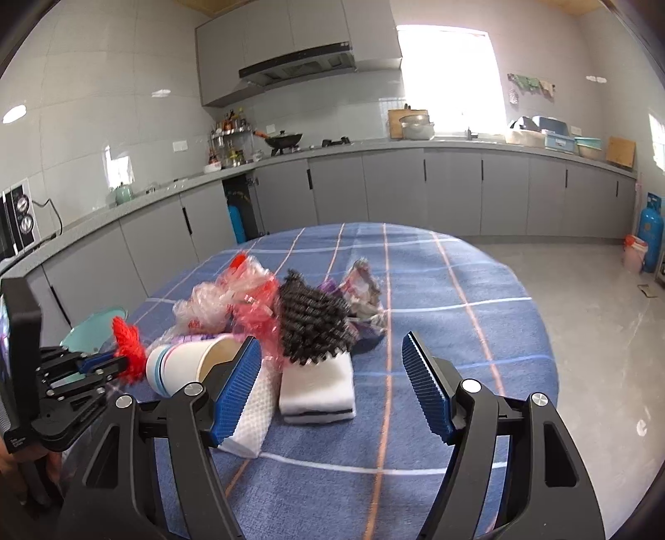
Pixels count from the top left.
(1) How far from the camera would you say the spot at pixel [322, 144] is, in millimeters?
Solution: 1816 millimeters
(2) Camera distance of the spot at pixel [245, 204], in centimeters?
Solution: 197.5 centimeters
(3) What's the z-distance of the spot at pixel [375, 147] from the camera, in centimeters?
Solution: 157.6 centimeters
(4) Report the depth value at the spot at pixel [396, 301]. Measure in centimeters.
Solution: 29.7 centimeters
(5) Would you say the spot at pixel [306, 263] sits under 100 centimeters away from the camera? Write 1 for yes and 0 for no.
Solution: 1
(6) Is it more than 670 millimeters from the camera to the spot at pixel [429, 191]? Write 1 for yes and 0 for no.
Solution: 1
